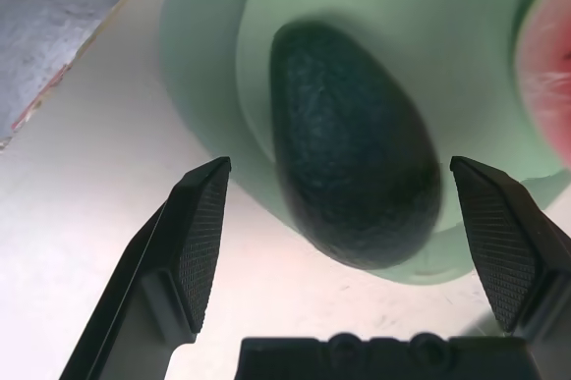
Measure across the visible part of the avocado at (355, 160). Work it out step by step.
Real size: about 10.1 cm
Edges: (321, 22), (383, 268)
Size in the image = sqrt((383 - 321)^2 + (268 - 22)^2) = 254 px
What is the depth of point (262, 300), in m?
0.189
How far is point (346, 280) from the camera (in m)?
0.193
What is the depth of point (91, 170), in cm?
16.0
